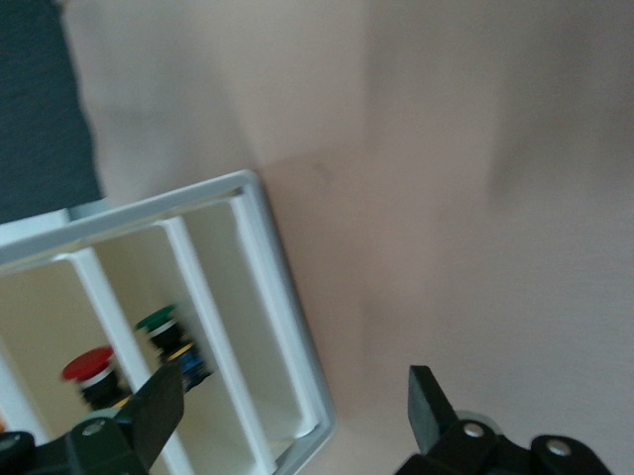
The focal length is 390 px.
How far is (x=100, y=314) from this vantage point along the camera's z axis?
26.0cm

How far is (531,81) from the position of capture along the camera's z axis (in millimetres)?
182

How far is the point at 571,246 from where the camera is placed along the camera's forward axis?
0.640 feet

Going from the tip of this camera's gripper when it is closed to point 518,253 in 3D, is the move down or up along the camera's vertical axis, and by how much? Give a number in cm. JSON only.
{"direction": "up", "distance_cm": 5.5}

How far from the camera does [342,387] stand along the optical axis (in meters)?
0.376

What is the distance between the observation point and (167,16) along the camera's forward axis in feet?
1.200

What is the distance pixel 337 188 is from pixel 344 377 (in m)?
0.189

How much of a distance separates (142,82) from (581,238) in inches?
18.13

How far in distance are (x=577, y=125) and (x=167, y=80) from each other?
14.96 inches

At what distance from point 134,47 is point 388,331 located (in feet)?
1.351

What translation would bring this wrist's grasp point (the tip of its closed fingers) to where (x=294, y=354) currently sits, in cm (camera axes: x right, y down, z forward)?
(-1.5, 5.0, 21.6)

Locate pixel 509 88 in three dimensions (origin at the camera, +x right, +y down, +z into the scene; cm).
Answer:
(9.5, -7.6, 19.0)

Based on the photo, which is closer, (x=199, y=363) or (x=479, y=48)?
(x=479, y=48)

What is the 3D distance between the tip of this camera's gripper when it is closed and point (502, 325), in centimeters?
14.3

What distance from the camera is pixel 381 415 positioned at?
34.9 centimetres

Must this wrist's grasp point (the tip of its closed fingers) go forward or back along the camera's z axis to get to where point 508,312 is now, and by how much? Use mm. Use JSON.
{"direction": "forward", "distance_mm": 66}

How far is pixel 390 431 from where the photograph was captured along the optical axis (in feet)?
1.141

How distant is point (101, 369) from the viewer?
0.302 meters

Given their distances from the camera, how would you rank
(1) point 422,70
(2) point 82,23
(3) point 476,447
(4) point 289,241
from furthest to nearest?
1. (2) point 82,23
2. (4) point 289,241
3. (1) point 422,70
4. (3) point 476,447

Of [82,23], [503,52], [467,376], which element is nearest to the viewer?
[503,52]

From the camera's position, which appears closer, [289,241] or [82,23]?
[289,241]

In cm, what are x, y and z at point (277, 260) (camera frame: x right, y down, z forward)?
(-4.0, 1.8, 36.4)

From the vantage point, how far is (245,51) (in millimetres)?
310

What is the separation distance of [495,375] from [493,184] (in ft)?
0.420

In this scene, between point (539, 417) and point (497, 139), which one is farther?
point (539, 417)

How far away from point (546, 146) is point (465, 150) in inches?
1.62

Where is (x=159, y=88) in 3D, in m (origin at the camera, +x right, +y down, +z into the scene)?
(-0.177, -0.169, 0.421)
